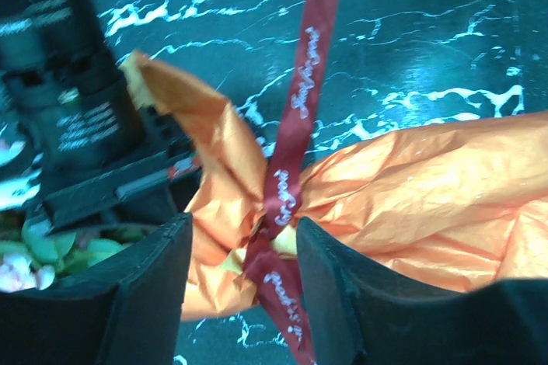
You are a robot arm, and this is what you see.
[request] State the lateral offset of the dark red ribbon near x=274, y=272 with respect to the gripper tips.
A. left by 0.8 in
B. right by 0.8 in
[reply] B.
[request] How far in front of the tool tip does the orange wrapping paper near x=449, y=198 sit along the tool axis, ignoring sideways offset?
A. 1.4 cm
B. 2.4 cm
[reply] B.
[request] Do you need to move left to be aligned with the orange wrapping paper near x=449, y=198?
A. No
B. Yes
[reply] A.
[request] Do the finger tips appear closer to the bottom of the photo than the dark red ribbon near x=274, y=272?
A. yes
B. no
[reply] B.
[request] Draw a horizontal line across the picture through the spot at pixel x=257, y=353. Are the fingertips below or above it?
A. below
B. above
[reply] B.
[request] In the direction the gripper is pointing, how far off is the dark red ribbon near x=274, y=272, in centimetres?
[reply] 1.7 cm
